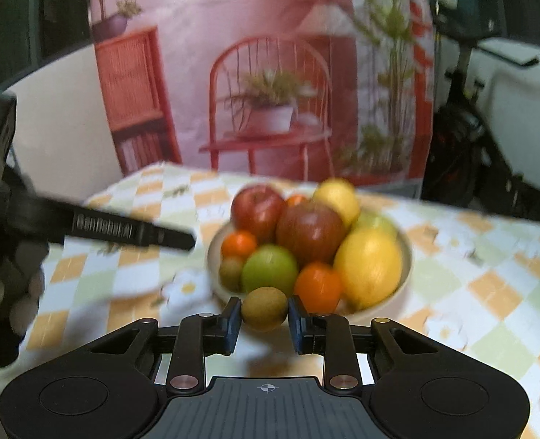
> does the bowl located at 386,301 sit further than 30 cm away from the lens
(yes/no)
no
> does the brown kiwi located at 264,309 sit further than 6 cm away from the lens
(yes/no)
yes
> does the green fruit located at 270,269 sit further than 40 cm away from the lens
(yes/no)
no
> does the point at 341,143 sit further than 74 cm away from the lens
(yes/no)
yes
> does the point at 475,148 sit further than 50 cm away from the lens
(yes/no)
yes
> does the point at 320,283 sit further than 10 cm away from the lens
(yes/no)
yes
